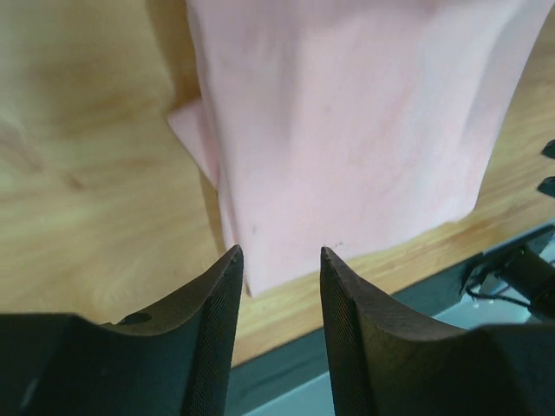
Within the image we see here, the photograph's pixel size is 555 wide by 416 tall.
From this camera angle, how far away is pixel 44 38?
0.139 meters

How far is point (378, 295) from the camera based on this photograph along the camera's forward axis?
0.314 ft

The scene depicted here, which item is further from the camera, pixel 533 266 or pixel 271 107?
pixel 533 266

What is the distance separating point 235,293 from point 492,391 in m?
0.099

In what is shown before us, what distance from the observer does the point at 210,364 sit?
0.083 m

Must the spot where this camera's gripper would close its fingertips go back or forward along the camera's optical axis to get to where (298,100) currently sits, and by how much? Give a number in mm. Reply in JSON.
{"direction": "forward", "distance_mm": 25}

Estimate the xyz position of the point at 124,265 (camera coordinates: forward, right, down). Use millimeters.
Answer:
(223, -105, 37)

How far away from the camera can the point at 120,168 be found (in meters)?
0.184

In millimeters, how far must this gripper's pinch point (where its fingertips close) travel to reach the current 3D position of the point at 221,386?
61

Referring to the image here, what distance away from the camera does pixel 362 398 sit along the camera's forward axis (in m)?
0.071

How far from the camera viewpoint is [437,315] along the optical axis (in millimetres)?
546

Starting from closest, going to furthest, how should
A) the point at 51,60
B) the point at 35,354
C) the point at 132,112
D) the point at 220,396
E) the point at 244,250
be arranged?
the point at 35,354, the point at 220,396, the point at 51,60, the point at 132,112, the point at 244,250

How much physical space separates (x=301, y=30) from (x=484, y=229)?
0.412 m

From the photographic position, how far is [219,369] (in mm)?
96

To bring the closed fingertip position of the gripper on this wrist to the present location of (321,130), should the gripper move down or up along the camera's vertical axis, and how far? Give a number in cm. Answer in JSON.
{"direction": "up", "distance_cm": 6.6}

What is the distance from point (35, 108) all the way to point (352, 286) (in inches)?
6.21

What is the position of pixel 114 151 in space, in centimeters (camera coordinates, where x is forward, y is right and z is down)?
(17.7, -8.9, -3.1)

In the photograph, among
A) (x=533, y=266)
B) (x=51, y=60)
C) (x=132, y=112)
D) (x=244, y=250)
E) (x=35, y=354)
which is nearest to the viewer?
(x=35, y=354)

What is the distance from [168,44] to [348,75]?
0.090 meters

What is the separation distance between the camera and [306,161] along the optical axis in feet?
0.667

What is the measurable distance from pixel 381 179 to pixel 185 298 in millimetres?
182

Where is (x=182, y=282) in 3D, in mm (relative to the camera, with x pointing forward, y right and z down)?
(256, -77, 55)

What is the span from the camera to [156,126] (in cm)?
18.0

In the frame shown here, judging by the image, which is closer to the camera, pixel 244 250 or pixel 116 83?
pixel 116 83

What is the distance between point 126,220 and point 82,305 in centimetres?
7.4

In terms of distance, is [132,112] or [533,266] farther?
[533,266]

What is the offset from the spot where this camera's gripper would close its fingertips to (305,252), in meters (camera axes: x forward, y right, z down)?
(0.111, 0.018, 0.012)
